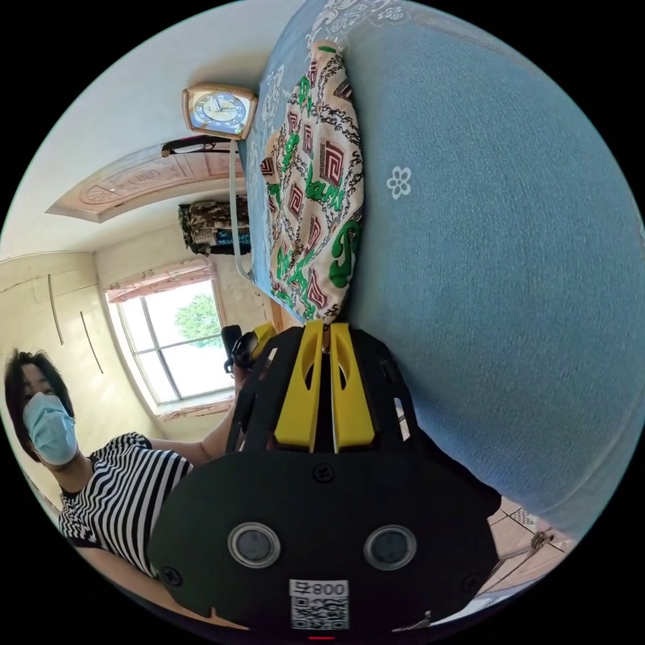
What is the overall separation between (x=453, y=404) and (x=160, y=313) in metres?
4.27

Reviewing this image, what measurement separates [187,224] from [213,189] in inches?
24.37

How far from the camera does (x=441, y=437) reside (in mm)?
84

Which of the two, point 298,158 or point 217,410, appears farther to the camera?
point 217,410

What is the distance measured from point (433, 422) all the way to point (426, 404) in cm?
1.3

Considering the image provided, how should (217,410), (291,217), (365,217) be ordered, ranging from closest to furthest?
(365,217) → (291,217) → (217,410)

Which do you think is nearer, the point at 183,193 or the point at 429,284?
the point at 429,284

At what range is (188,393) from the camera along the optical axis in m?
3.62

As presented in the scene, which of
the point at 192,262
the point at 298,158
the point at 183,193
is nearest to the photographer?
the point at 298,158

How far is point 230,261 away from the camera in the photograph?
113.89 inches

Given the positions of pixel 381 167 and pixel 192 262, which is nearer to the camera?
pixel 381 167

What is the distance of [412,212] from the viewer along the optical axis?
3.27 inches

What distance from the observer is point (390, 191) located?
0.300 feet

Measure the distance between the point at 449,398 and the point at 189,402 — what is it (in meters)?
5.06

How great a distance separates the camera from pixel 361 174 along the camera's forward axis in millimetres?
107

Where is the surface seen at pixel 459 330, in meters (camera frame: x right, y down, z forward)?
(0.061, 0.001, 0.072)

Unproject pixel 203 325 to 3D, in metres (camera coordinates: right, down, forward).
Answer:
(-2.409, -0.030, 3.265)

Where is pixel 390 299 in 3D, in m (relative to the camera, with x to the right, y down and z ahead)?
(0.041, -0.017, 0.112)

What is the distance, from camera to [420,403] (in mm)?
98

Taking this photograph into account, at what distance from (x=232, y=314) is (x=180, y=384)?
2.28 meters

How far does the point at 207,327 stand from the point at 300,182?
387.3 cm

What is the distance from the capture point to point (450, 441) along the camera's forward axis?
0.257 ft

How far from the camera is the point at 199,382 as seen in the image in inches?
143.61
